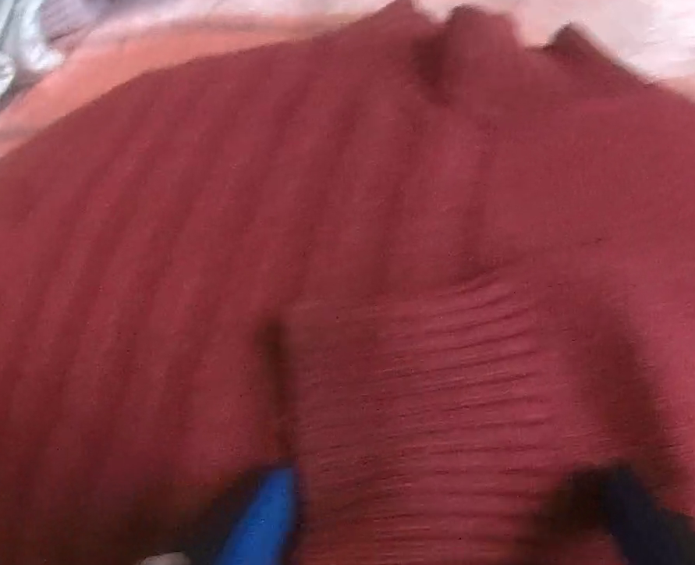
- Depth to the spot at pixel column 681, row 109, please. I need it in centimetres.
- 16.9 cm
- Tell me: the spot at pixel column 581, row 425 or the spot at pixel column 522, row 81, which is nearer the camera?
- the spot at pixel column 581, row 425
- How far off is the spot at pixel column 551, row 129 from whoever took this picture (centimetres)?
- 16.6 cm
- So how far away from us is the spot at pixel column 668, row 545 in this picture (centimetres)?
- 6.2 cm
